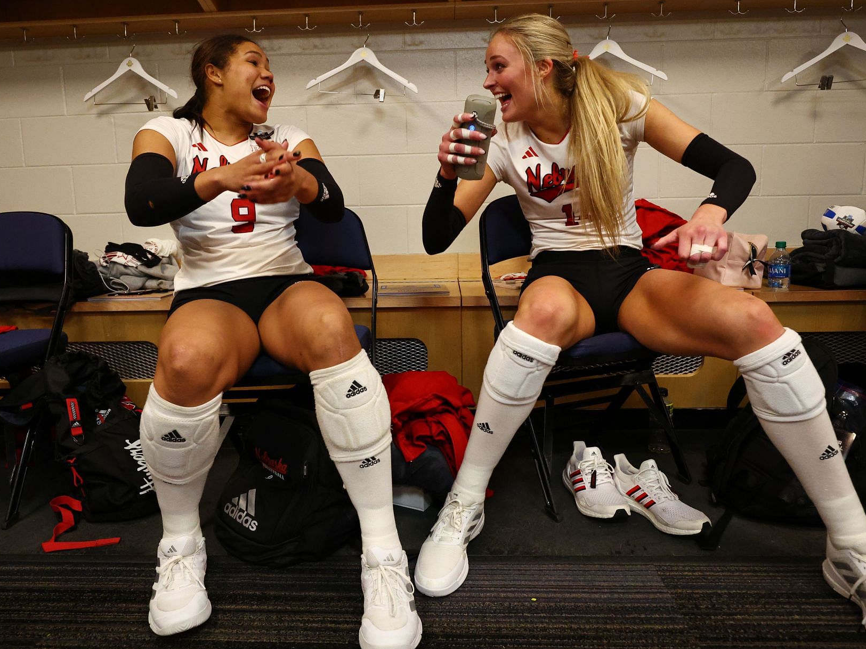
* **closest to lens, the white clothing hanger at (842, 43) or the white adidas sneaker with red stripe at (656, 497):** The white adidas sneaker with red stripe.
* **distance camera to the point at (721, 328):** 1.20 metres.
* **viewer distance to the white knee-high sock at (805, 432):** 1.16 metres.
* **sensor-to-adidas backpack at (284, 492) distance:** 1.35 metres.
* **proximity winner the point at (689, 43) vs the point at (519, 41):** The point at (519, 41).
* **the black backpack at (768, 469) depth (from camera):** 1.42 metres.
* **the white adidas sneaker with red stripe at (656, 497) to the adidas backpack at (284, 492) dist:** 0.79 metres.
